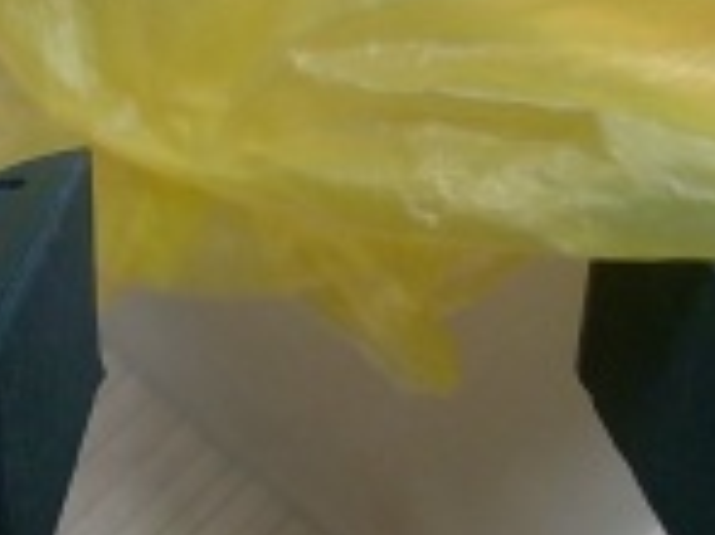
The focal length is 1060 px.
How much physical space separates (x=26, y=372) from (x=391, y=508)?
0.420 ft

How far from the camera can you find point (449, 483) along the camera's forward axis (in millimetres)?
181

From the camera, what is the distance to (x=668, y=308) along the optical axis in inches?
3.67

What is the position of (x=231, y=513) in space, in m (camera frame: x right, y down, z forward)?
(-0.026, 0.050, 0.218)

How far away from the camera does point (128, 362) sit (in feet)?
0.77

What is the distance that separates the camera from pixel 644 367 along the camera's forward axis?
9.8 cm

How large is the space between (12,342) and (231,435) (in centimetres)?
14.9

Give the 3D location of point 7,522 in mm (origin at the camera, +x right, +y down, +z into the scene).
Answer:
(-25, 18, 74)

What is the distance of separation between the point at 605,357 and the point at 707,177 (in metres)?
0.03

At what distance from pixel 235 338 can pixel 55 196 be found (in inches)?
4.33

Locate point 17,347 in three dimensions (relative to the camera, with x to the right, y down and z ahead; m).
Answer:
(-0.025, 0.006, 0.075)

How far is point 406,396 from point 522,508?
26mm

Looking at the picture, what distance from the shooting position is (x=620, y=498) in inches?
6.85

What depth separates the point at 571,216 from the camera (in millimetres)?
87

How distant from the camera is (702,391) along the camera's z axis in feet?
0.29

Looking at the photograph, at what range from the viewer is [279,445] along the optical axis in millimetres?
210

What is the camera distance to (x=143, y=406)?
0.23 metres
